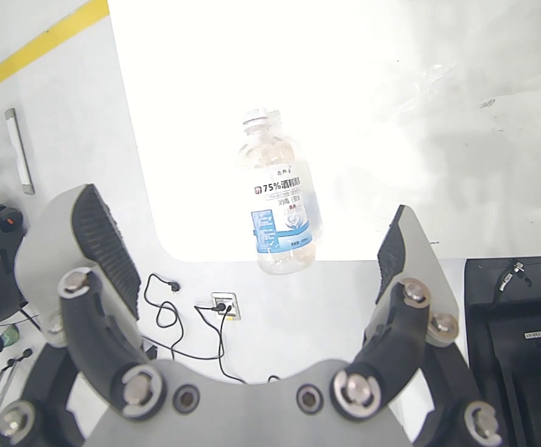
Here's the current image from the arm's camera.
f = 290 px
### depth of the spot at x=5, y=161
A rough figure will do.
Along the camera's viewing axis, the spot at x=5, y=161 is 156 centimetres out.

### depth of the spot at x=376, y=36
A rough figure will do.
Along the camera's viewing axis, the spot at x=376, y=36 is 27 centimetres out.

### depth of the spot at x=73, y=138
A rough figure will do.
Along the camera's viewing axis, the spot at x=73, y=138 is 130 centimetres out.

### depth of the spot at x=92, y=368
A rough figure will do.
Along the camera's viewing axis, the spot at x=92, y=368 is 7 centimetres out.

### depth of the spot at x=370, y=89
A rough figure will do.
Along the camera's viewing axis, the spot at x=370, y=89 is 29 centimetres out.

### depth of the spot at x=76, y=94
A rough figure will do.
Along the camera's viewing axis, the spot at x=76, y=94 is 123 centimetres out.

